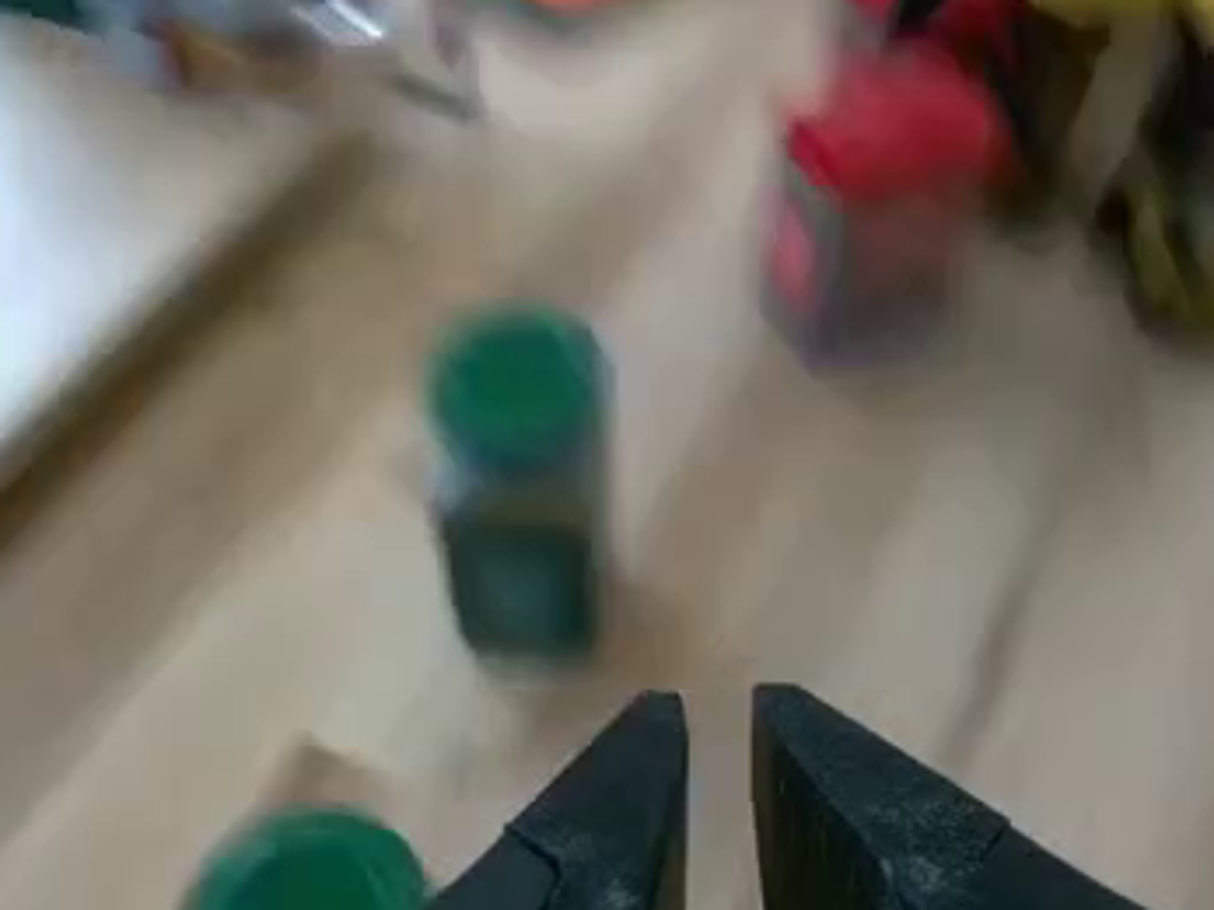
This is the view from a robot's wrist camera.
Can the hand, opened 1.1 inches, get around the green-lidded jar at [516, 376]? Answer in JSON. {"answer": false}
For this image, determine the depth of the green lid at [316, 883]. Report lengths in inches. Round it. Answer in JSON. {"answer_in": 8}
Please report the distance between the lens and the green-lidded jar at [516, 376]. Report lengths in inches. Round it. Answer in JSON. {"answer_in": 11}
